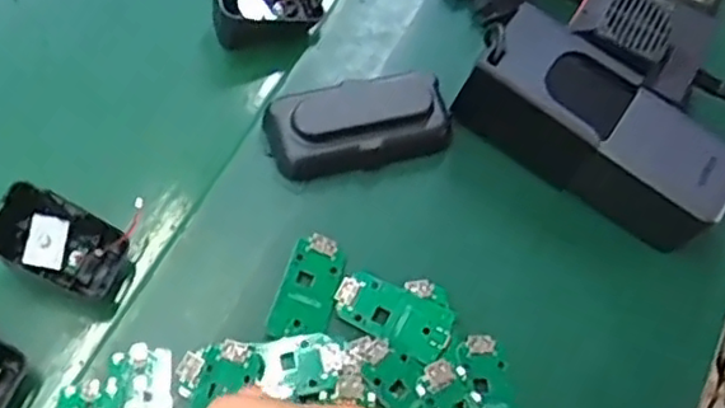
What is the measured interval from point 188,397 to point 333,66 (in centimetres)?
22.1

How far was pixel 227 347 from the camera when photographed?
388 mm

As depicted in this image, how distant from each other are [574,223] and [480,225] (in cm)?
5.9

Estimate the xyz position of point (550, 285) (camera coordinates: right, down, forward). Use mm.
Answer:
(111, 48, 464)

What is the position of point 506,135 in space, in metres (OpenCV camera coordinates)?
(0.085, -0.041, 0.468)

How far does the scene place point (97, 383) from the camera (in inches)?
15.02

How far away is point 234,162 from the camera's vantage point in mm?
449

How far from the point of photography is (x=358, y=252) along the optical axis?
1.473 ft

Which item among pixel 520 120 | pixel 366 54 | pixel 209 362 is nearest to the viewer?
pixel 209 362

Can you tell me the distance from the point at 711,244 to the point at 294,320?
25.3cm

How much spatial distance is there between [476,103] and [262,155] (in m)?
0.13

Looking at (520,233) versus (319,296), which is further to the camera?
(520,233)

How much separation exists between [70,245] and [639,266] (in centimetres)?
32.9

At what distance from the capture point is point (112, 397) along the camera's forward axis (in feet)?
1.25

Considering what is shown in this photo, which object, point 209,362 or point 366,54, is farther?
point 366,54

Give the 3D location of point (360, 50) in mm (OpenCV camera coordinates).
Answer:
(-2, -98, 497)

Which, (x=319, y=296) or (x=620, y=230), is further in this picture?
(x=620, y=230)

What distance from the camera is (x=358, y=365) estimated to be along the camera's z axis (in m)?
0.40

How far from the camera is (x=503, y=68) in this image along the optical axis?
436mm

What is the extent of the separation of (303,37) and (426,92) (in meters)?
0.10

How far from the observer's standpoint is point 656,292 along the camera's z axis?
1.522 ft

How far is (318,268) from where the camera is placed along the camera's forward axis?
0.42 metres

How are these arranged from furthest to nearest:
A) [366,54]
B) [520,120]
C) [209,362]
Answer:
[366,54] > [520,120] > [209,362]
